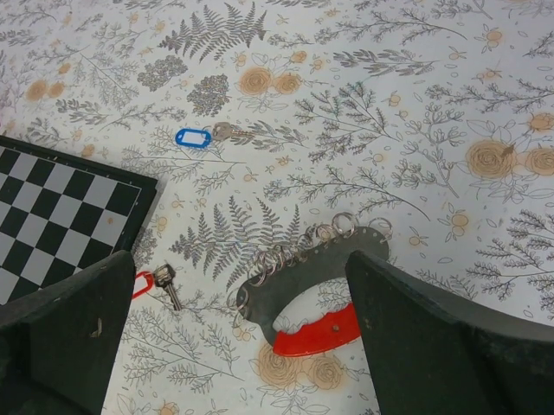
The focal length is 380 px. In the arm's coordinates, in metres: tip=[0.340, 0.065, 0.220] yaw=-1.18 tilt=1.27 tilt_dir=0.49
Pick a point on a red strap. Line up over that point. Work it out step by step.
Red strap: at (324, 335)
Going straight down, the gripper lands at: (316, 315)
Offset right in the image ≈ 0.006 m
Offset up in the image ≈ -0.018 m
Image right, in the arm's axes = (cos(yaw), sin(yaw)) = (cos(-1.18), sin(-1.18)) = (0.381, -0.925)
Image up, in the arm's axes = (-sin(yaw), cos(yaw)) = (0.925, 0.381)
Move = offset right * image right + offset up * image up = 0.006 * (0.381, -0.925) + (-0.018) * (0.925, 0.381) = (-0.014, -0.012) m
New position = tip + move = (0.340, 0.065) + (-0.014, -0.012) = (0.326, 0.053) m
Length of the move = sqrt((-0.014)^2 + (-0.012)^2) = 0.018 m
Lined up to begin with (within 0.02 m)? 0.018 < 0.02, so yes
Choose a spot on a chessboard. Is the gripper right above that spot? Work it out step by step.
Chessboard: at (46, 209)
Going straight down, the gripper lands at: (316, 315)
Offset right in the image ≈ -0.315 m
Offset up in the image ≈ 0.135 m
Image right, in the arm's axes = (cos(yaw), sin(yaw)) = (cos(-1.18), sin(-1.18)) = (0.381, -0.925)
Image up, in the arm's axes = (-sin(yaw), cos(yaw)) = (0.925, 0.381)
Move = offset right * image right + offset up * image up = -0.315 * (0.381, -0.925) + 0.135 * (0.925, 0.381) = (0.005, 0.343) m
New position = tip + move = (0.340, 0.065) + (0.005, 0.343) = (0.345, 0.408) m
Length of the move = sqrt(0.005^2 + 0.343^2) = 0.343 m
Lined up (within 0.02 m)? 0.343 >= 0.02, so no
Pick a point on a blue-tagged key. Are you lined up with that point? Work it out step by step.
Blue-tagged key: at (191, 137)
Going straight down, the gripper lands at: (316, 315)
Offset right in the image ≈ -0.132 m
Offset up in the image ≈ 0.211 m
Image right, in the arm's axes = (cos(yaw), sin(yaw)) = (cos(-1.18), sin(-1.18)) = (0.381, -0.925)
Image up, in the arm's axes = (-sin(yaw), cos(yaw)) = (0.925, 0.381)
Move = offset right * image right + offset up * image up = -0.132 * (0.381, -0.925) + 0.211 * (0.925, 0.381) = (0.145, 0.202) m
New position = tip + move = (0.340, 0.065) + (0.145, 0.202) = (0.485, 0.267) m
Length of the move = sqrt(0.145^2 + 0.202^2) = 0.249 m
Lined up (within 0.02 m)? 0.249 >= 0.02, so no
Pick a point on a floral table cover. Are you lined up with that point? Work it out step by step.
Floral table cover: at (418, 105)
Going straight down, the gripper lands at: (316, 315)
Offset right in the image ≈ 0.118 m
Offset up in the image ≈ 0.200 m
Image right, in the arm's axes = (cos(yaw), sin(yaw)) = (cos(-1.18), sin(-1.18)) = (0.381, -0.925)
Image up, in the arm's axes = (-sin(yaw), cos(yaw)) = (0.925, 0.381)
Move = offset right * image right + offset up * image up = 0.118 * (0.381, -0.925) + 0.200 * (0.925, 0.381) = (0.230, -0.033) m
New position = tip + move = (0.340, 0.065) + (0.230, -0.033) = (0.570, 0.032) m
Length of the move = sqrt(0.230^2 + (-0.033)^2) = 0.232 m
Lined up (within 0.02 m)? 0.232 >= 0.02, so no
